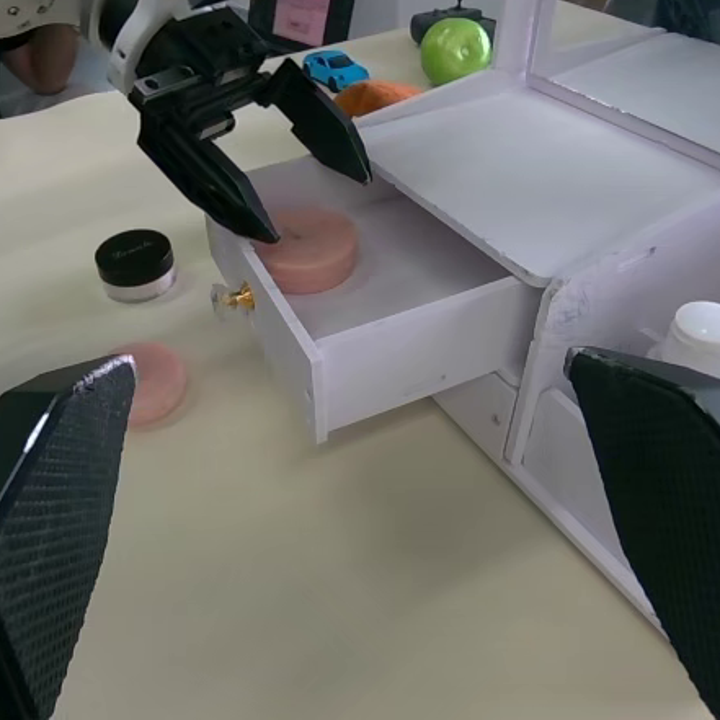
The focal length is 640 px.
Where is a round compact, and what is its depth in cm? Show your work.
Pixel: (136, 258)
Opposite edges: (100, 274), (172, 257)
Apparent span = √((172 − 100)² + (274 − 257)²) = 74 px
Physical span ≈ 4.9 cm
Depth = focal length × physical span ÷ apparent span = 640 × 4.9 ÷ 74 = 42.4 cm
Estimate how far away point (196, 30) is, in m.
0.28
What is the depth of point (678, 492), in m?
0.07
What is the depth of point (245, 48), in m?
0.29
